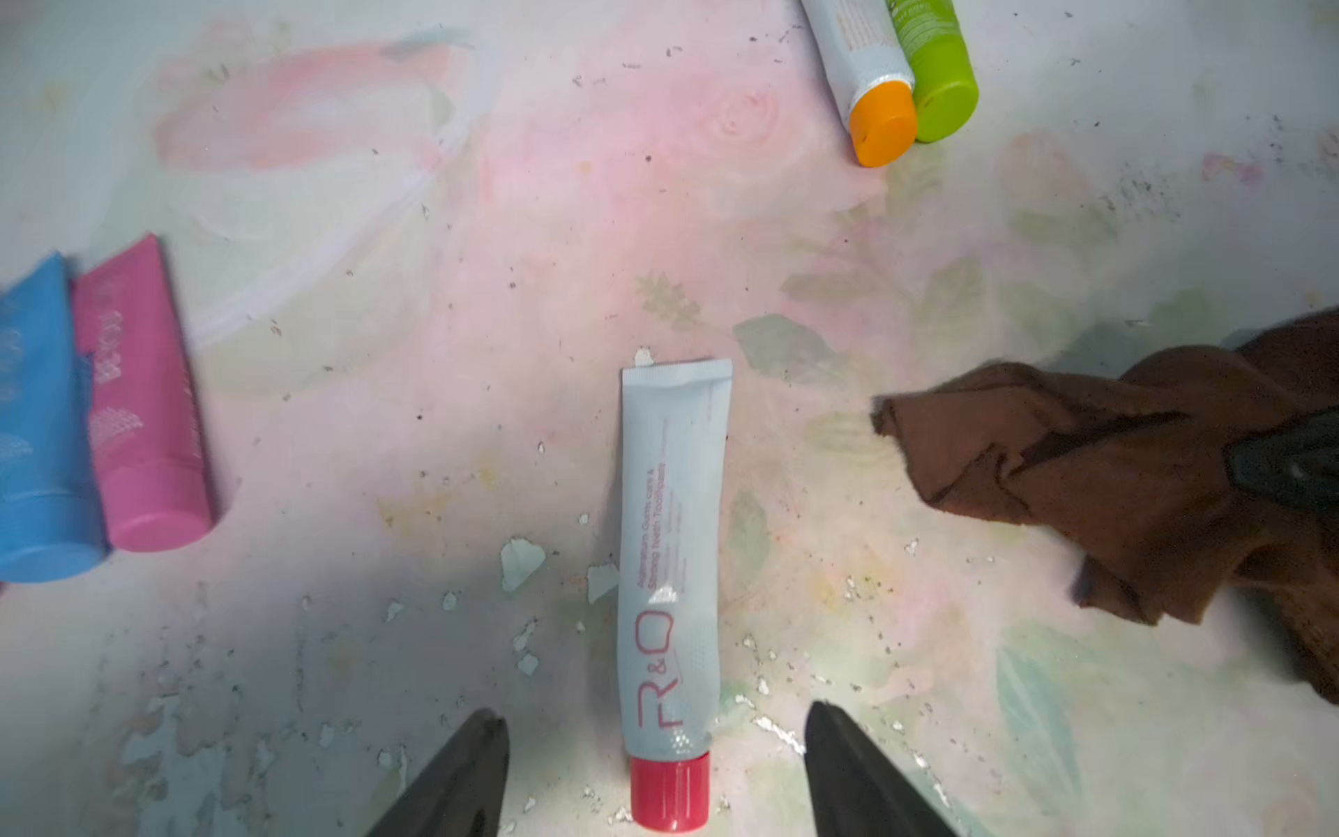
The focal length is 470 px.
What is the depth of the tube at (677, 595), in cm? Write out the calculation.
Physical span ~ 3.9 cm
Edges: (619, 593), (717, 597)
Span in pixels = sqrt((717 - 619)**2 + (597 - 593)**2) = 98 px
Depth = focal length * physical span / span in pixels = 470 * 3.9 / 98 = 18.7 cm
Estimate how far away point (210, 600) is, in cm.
19.1
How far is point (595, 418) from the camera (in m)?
0.21
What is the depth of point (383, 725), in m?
0.18
